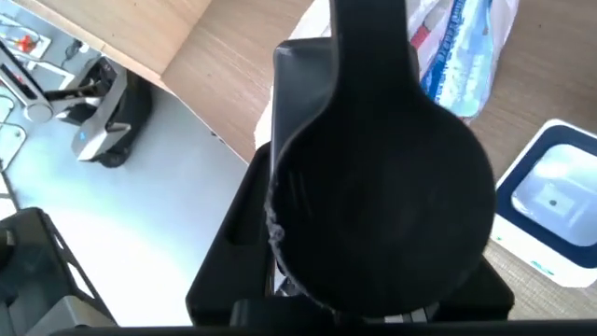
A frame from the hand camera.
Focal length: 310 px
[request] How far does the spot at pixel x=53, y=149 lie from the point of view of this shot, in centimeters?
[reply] Approx. 202 centimeters.
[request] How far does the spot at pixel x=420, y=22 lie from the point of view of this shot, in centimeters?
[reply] Approx. 38 centimeters.
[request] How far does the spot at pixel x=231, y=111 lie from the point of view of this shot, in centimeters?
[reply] Approx. 49 centimeters.
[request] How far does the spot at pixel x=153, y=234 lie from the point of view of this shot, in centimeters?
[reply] Approx. 146 centimeters.
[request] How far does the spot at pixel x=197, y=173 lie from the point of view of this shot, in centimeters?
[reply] Approx. 144 centimeters.
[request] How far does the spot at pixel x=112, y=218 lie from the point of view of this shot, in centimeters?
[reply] Approx. 160 centimeters.
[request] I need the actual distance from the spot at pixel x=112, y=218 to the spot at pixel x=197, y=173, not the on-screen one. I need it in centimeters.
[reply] Approx. 58 centimeters.
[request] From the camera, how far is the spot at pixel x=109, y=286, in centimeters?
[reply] Approx. 149 centimeters.
